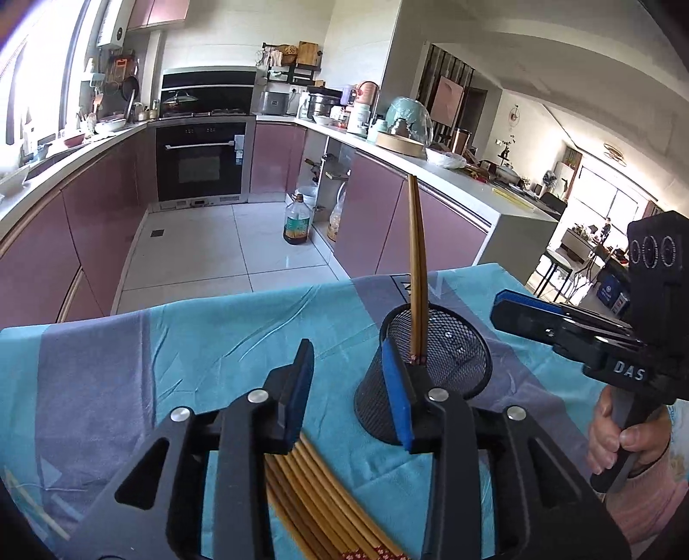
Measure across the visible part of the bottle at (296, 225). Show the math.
Real size: about 34.1 cm
Opposite edges: (295, 244), (300, 193)
Size in pixels = sqrt((300 - 295)^2 + (244 - 193)^2) = 51 px
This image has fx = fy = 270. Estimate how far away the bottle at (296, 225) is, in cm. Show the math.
Distance = focal length * real size / size in pixels = 270 * 34.1 / 51 = 180.5 cm
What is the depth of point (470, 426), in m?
0.062
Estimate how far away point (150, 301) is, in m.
1.108
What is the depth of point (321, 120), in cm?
153.9
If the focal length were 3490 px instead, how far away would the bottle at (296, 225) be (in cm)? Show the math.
Distance = focal length * real size / size in pixels = 3490 * 34.1 / 51 = 2333.5 cm
